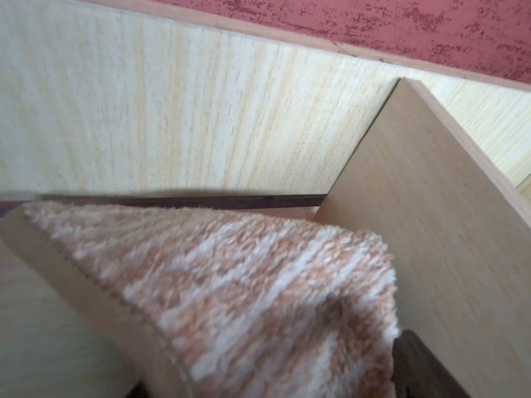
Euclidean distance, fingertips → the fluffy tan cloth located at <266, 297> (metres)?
0.023 m
